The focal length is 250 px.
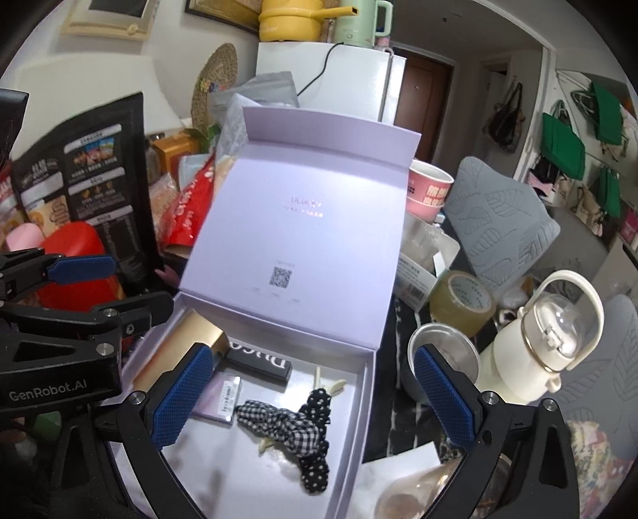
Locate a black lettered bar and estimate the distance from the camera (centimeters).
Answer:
[259,361], 23.2 centimeters

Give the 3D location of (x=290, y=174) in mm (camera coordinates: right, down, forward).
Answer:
(-28, -118, 279)

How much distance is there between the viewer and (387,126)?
9.40 inches

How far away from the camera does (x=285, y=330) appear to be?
237 millimetres

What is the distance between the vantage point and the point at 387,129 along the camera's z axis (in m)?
0.242

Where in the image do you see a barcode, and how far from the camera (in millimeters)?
[225,397], 206 millimeters

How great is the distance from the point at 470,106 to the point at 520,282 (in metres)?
2.163

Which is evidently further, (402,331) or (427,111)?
(427,111)

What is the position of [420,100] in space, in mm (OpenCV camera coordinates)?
(1532, -2463, 2644)

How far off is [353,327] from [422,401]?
0.121 meters

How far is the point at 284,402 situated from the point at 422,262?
0.833ft

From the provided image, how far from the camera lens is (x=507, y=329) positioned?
204mm

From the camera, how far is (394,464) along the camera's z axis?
180 mm

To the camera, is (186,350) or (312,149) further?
(312,149)

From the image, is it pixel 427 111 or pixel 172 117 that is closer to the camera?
pixel 172 117

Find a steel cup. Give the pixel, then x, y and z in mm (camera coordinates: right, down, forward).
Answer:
(460,352), at (179, 98, 250)

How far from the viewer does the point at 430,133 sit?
2.913m

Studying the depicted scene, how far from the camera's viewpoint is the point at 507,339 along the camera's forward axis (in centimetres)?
19.3

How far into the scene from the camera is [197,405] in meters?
0.195

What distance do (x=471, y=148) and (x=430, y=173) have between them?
8.685 ft
